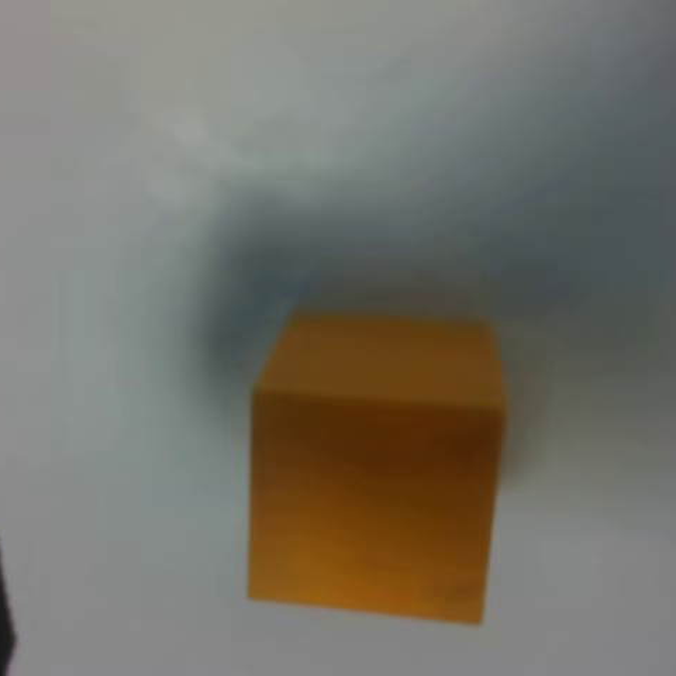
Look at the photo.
Can you estimate how wide the orange cube actually is? Answer in a sentence.
A gripper closing on the orange cube needs an opening of about 4.0 cm.
Let me know the depth of the orange cube. Answer in a sentence.
Relative to the camera, the orange cube sits at a depth of 13.7 cm.
